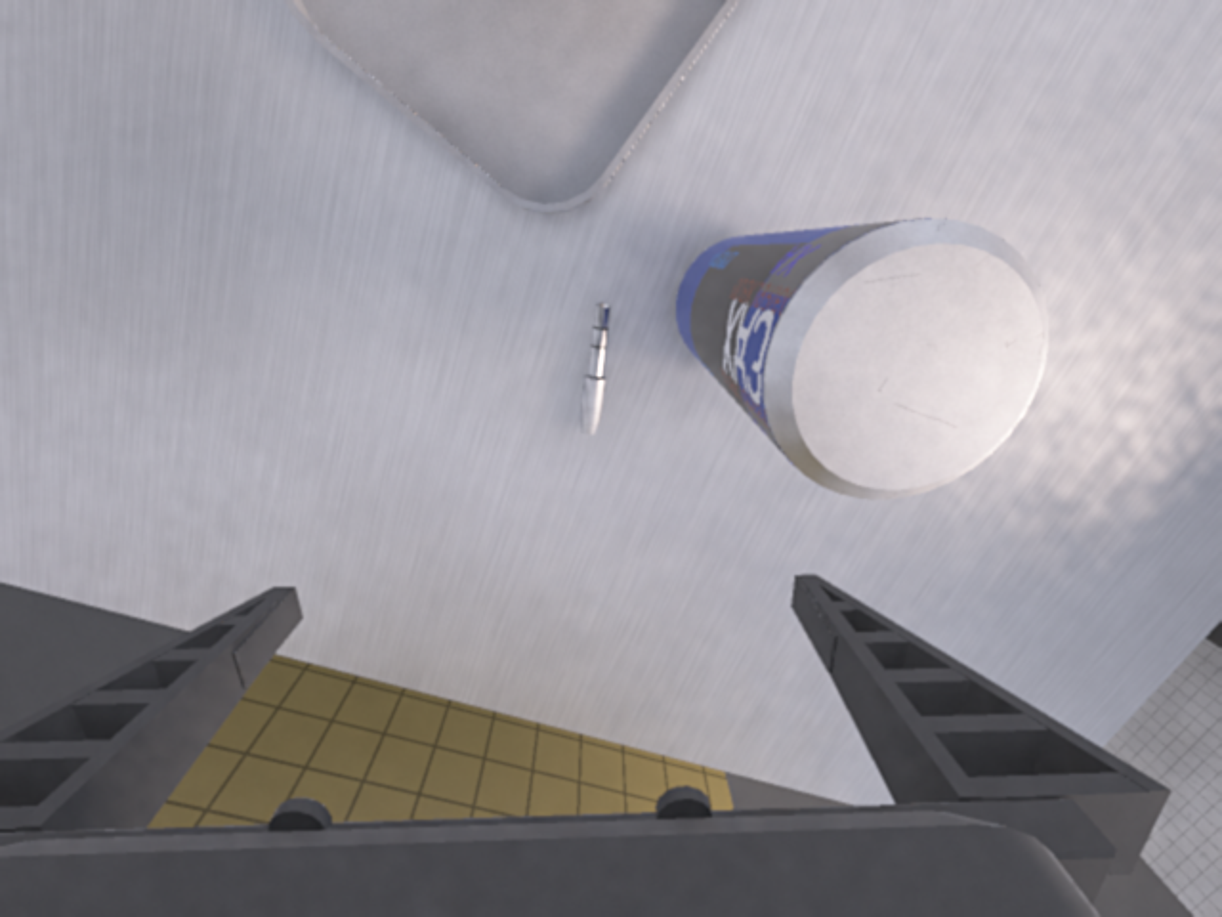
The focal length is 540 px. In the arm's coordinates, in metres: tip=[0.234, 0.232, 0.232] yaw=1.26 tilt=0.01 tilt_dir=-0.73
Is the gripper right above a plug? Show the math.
Plug: pixel (594, 373)
Where the gripper would land: (577, 399)
Error right in the picture ≈ 0.008 m
Error up in the picture ≈ 0.013 m
Picture right, in the arm's axes = (cos(yaw), sin(yaw)) = (cos(1.26), sin(1.26)) = (0.306, 0.952)
Picture up, in the arm's axes = (-sin(yaw), cos(yaw)) = (-0.952, 0.306)
Move = error right * picture right + error up * picture up = 0.008 * (0.306, 0.952) + 0.013 * (-0.952, 0.306) = (-0.010, 0.012) m
New position = tip + move = (0.234, 0.232) + (-0.010, 0.012) = (0.224, 0.244) m
Length of the move = sqrt((-0.010)^2 + 0.012^2) = 0.016 m
Lined up (within 0.02 m)? 0.016 < 0.02, so yes
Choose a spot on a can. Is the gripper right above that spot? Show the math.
Can: pixel (871, 346)
Where the gripper would land: (577, 399)
Error right in the picture ≈ 0.059 m
Error up in the picture ≈ 0.044 m
Picture right, in the arm's axes = (cos(yaw), sin(yaw)) = (cos(1.26), sin(1.26)) = (0.306, 0.952)
Picture up, in the arm's axes = (-sin(yaw), cos(yaw)) = (-0.952, 0.306)
Move = error right * picture right + error up * picture up = 0.059 * (0.306, 0.952) + 0.044 * (-0.952, 0.306) = (-0.024, 0.070) m
New position = tip + move = (0.234, 0.232) + (-0.024, 0.070) = (0.210, 0.302) m
Length of the move = sqrt((-0.024)^2 + 0.070^2) = 0.074 m
Lined up (within 0.02 m)? 0.074 >= 0.02, so no
